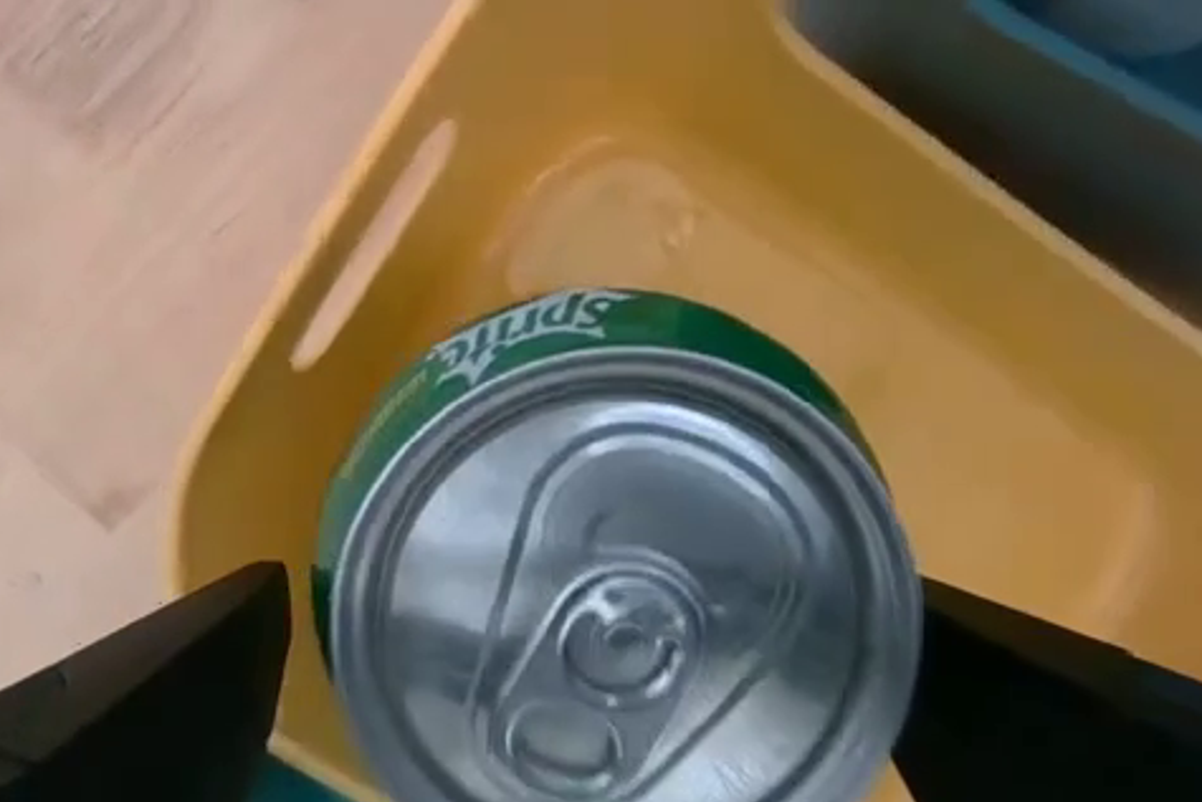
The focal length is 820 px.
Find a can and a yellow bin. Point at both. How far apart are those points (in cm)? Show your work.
Can: at (618, 580), depth ≈ 8.0 cm
Yellow bin: at (623, 140), depth ≈ 18.7 cm
Gap in the image plane ≈ 8.7 cm
Depth gap = 18.7 - 8.0 = 10.7 cm
Straight-line distance = sqrt(gap in the image plane^2 + depth gap^2) = sqrt(8.7^2 + 10.7^2) = 13.8 cm
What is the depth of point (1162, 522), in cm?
19.2
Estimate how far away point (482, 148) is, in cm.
15.1
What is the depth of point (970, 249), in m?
0.16
